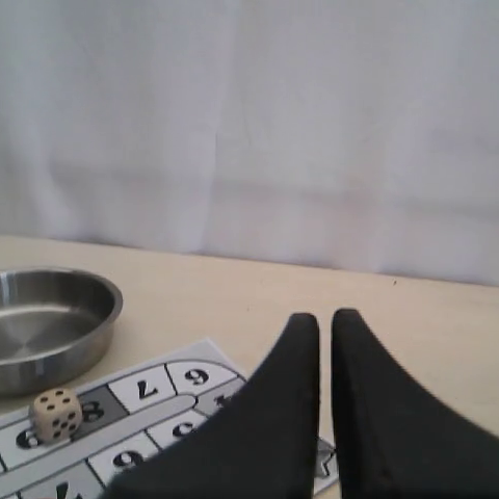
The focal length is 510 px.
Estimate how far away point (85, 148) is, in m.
0.692
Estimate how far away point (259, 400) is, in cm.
7.7
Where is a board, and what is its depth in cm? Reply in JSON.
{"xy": [145, 388], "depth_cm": 45.5}
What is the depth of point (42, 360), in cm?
41.7
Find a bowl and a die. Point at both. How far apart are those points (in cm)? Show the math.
Bowl: pixel (35, 368), depth ≈ 41.8 cm
Die: pixel (57, 415), depth ≈ 38.1 cm
Difference in the image plane ≈ 4.3 cm
Depth difference = 41.8 - 38.1 = 3.7 cm
Distance = √(difference in the image plane² + depth difference²) = √(4.3² + 3.7²) = 5.7 cm
